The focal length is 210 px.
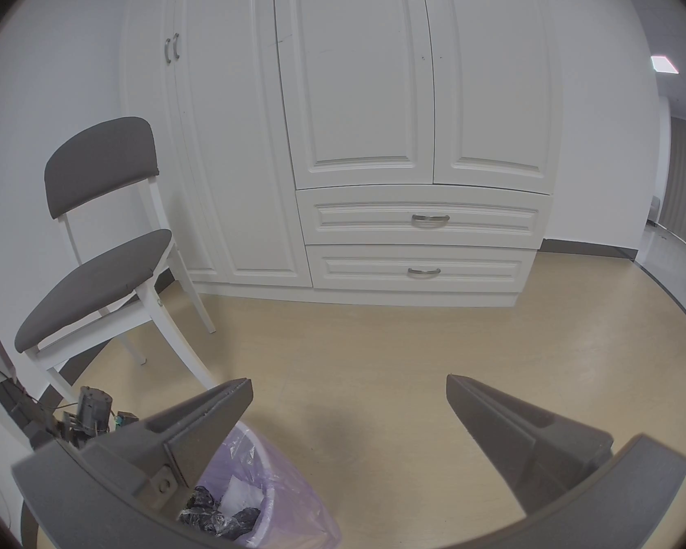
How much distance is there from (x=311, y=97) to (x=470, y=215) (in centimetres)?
55.1

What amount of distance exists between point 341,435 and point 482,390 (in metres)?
0.485

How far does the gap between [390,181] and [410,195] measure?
0.068 m

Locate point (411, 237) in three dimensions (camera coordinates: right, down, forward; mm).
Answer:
(207, -113, 619)

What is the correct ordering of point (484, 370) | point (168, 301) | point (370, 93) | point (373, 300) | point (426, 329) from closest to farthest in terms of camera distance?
point (370, 93)
point (484, 370)
point (426, 329)
point (373, 300)
point (168, 301)

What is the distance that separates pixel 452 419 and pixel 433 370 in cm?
15.0

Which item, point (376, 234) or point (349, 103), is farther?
point (376, 234)

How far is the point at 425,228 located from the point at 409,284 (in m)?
0.209

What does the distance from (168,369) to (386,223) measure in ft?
2.951

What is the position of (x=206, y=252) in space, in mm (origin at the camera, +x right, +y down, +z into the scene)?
(-580, -95, 808)

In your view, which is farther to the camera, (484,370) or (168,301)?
(168,301)

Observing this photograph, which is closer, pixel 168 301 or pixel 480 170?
pixel 480 170

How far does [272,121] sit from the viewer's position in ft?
1.664

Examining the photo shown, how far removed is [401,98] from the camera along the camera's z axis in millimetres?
430

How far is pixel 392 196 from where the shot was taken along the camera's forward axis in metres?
0.567

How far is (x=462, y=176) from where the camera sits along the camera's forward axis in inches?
19.84

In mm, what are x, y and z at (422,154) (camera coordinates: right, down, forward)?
(210, -320, 498)

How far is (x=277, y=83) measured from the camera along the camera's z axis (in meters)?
0.446

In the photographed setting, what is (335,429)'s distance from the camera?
17.06 inches

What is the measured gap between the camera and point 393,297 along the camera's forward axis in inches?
30.57

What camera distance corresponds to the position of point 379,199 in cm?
57.8

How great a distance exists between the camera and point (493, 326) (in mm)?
642

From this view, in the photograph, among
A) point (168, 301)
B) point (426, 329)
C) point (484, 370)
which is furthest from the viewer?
point (168, 301)
